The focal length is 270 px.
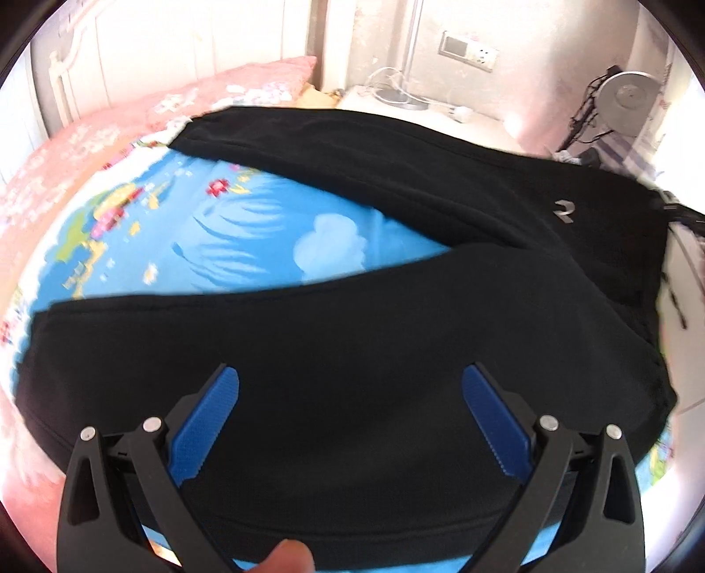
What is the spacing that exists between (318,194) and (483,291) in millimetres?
194

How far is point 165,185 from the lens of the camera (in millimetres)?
293

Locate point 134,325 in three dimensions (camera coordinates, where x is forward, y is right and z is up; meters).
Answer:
(0.170, -0.178, -0.029)

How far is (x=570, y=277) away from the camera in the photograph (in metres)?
0.202

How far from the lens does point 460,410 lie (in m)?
0.153

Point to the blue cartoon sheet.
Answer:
(246, 247)

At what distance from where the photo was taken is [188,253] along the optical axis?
224 mm

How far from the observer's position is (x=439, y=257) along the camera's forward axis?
0.660ft

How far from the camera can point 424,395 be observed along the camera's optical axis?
0.156 m

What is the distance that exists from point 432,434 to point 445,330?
7.1 centimetres

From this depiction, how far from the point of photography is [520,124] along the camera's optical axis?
0.663 metres

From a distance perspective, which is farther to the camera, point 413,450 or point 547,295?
point 547,295

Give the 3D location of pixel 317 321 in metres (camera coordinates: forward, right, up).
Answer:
(0.176, -0.022, -0.020)

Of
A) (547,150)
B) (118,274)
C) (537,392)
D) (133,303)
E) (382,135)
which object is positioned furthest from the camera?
(547,150)

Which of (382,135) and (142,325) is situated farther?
(382,135)

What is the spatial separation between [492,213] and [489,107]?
70.0 centimetres

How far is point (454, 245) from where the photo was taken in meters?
0.254

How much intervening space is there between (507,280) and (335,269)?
14.4 centimetres
